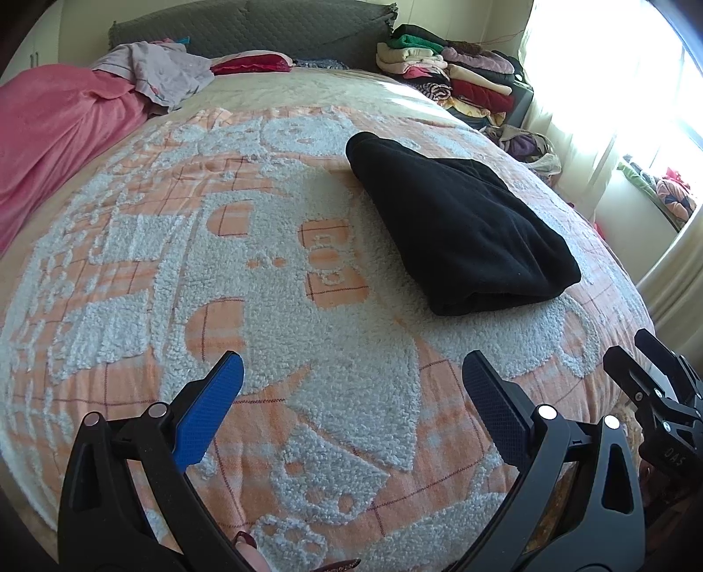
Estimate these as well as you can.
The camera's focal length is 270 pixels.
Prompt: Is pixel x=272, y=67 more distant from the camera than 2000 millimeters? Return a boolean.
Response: False

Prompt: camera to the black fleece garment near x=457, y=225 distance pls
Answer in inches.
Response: 7.3 inches

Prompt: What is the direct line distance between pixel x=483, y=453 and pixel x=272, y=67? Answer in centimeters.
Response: 158.2 centimeters

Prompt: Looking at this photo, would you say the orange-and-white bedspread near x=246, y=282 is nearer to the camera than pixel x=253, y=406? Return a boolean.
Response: False

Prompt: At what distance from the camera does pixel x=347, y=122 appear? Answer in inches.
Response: 19.4 inches

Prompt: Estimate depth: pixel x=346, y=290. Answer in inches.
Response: 8.0 inches

